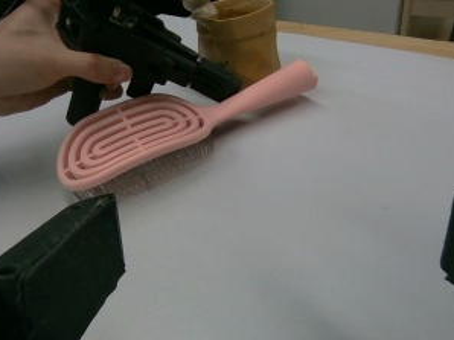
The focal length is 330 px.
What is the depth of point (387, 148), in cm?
24.1
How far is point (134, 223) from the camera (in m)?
0.222
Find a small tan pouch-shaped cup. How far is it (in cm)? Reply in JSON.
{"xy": [236, 34], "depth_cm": 28.6}
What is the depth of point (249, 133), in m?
0.284
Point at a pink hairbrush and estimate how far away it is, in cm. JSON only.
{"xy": [153, 125], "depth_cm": 25.1}
